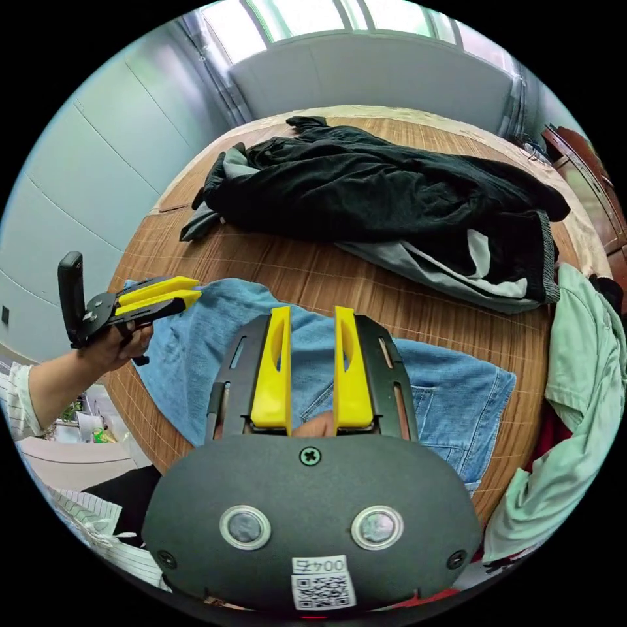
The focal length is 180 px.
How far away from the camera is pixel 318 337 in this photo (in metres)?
0.286

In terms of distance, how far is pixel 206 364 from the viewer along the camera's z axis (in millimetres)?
321

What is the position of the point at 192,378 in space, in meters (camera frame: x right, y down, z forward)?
(-0.260, 0.128, 0.322)

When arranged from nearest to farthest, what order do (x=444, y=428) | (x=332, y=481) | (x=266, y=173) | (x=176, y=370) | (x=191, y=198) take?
(x=332, y=481) < (x=444, y=428) < (x=266, y=173) < (x=176, y=370) < (x=191, y=198)

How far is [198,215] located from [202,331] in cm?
38.2

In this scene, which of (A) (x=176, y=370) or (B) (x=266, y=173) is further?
(A) (x=176, y=370)

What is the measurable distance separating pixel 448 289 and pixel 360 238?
17.7 cm

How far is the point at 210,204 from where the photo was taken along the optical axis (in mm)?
335

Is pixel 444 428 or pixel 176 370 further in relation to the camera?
pixel 176 370

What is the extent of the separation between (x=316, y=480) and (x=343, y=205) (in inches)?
13.66

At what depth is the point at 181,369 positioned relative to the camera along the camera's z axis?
1.132 feet

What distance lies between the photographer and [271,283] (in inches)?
14.66

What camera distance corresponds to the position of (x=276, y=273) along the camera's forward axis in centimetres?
37.6

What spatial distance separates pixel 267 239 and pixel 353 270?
0.740 feet

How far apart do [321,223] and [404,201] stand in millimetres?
167

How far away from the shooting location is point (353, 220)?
0.287 metres

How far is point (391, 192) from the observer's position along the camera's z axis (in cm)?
28.2

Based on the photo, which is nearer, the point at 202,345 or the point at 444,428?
the point at 444,428

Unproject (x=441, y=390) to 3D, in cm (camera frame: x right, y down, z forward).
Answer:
(18.7, 10.7, 21.8)

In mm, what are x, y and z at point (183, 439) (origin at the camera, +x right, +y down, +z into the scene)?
(-322, 297, 313)

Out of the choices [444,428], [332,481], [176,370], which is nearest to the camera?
[332,481]

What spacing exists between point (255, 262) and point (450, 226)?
0.407 m

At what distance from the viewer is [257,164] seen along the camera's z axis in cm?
40.3
